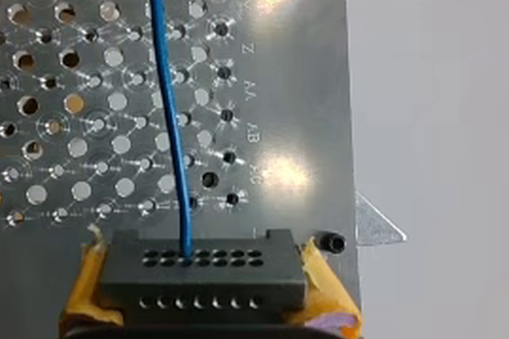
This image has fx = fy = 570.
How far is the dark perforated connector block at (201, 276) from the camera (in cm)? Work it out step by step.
True size ≈ 4.2 cm
Opposite edges: (103, 276), (303, 276)
Size in the image = 303 − 103 = 200 px
Distance = focal length × true size ÷ size in the image = 570 × 4.2 ÷ 200 = 12.0 cm
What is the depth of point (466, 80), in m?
0.294
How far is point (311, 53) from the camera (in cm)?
27.2
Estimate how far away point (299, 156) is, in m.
0.275
